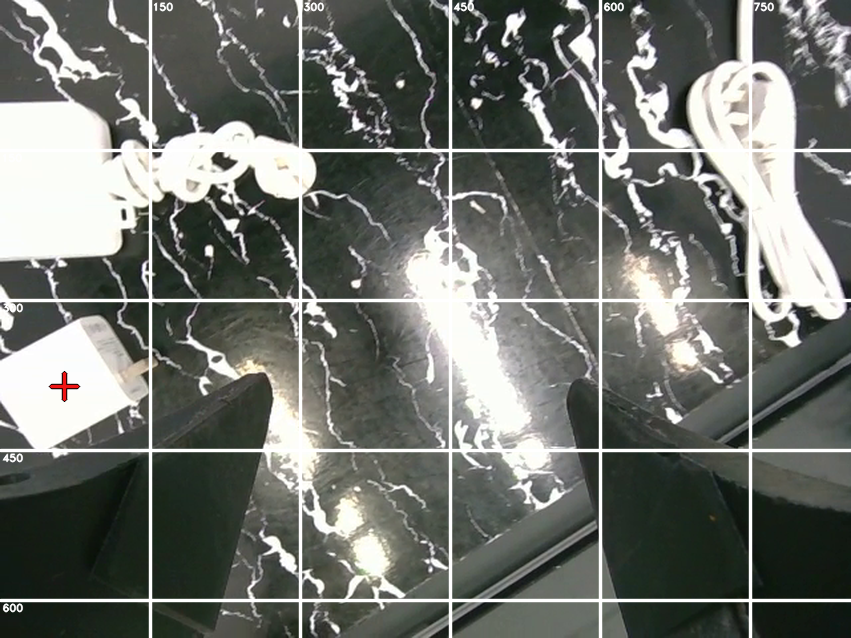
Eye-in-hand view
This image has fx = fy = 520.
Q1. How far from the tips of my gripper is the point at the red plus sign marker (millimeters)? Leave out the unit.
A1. 233

